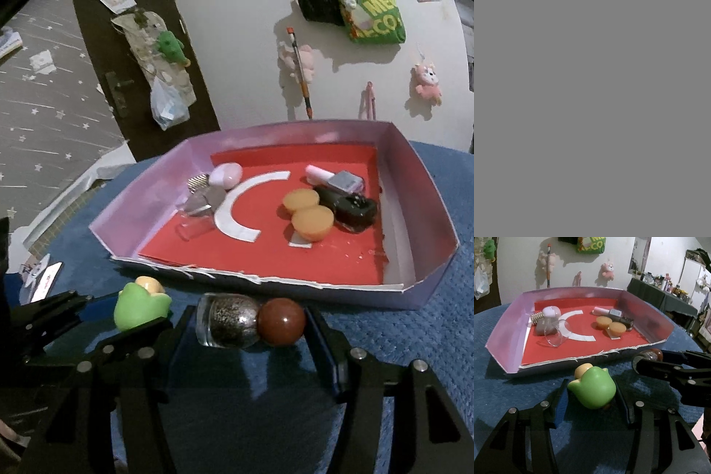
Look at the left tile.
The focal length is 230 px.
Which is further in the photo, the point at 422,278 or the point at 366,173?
the point at 366,173

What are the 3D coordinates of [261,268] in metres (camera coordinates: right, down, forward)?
(0.021, 0.027, 0.190)

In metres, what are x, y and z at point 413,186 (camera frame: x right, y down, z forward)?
(0.156, -0.049, 0.152)

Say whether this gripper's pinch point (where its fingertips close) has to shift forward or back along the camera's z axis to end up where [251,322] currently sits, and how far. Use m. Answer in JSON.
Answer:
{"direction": "back", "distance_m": 0.020}

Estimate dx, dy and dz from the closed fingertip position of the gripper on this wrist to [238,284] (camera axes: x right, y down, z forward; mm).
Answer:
(-8, -12, 30)

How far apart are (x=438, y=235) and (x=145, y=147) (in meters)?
1.15

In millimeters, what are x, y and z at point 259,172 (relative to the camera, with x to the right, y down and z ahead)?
(32, -95, 318)

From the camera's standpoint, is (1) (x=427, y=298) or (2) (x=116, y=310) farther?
(2) (x=116, y=310)

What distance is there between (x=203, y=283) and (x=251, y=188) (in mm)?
152

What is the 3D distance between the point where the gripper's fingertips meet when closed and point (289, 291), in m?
0.03

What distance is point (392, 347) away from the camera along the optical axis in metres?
0.11

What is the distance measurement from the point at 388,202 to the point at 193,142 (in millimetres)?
301

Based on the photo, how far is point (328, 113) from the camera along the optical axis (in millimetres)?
1144

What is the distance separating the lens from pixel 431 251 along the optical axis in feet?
0.35

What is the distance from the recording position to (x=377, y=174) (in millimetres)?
232

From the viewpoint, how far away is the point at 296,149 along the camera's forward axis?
11.33 inches

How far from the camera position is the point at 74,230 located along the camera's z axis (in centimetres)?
43.7

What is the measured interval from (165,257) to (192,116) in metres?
1.32

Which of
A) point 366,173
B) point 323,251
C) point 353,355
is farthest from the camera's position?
point 366,173

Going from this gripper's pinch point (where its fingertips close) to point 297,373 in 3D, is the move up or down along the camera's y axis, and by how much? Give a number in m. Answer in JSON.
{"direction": "down", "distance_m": 0.041}

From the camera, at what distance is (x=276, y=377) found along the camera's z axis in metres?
0.12

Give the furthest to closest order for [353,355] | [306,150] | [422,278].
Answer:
[306,150]
[422,278]
[353,355]

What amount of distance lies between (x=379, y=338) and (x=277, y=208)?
171 millimetres

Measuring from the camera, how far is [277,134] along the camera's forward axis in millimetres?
289

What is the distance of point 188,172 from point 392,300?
34.3 cm

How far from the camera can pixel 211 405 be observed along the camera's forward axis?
0.12 metres

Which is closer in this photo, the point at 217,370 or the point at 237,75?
the point at 217,370
